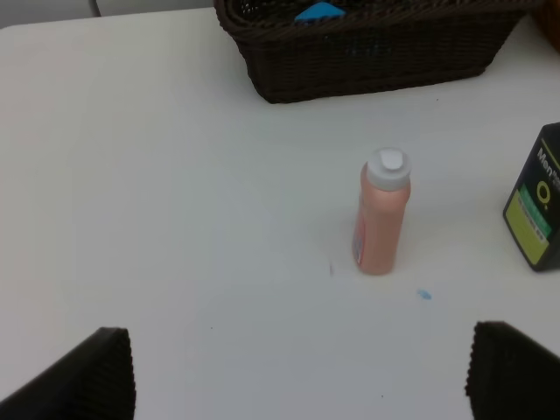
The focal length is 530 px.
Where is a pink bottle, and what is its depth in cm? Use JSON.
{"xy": [382, 214], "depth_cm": 35.8}
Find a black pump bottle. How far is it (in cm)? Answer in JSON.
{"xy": [538, 211], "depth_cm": 38.9}
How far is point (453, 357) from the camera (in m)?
0.375
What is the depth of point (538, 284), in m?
0.411
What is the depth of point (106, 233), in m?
0.462
